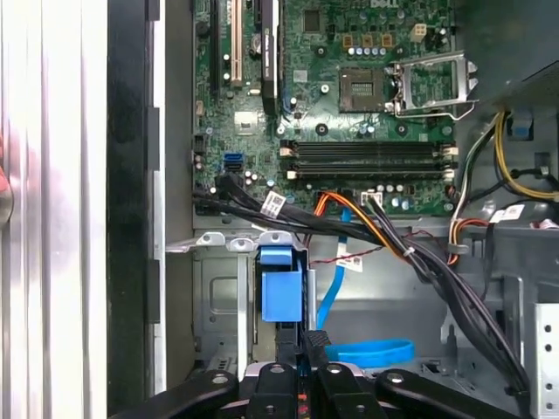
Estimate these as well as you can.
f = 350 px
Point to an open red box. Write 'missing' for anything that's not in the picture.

missing

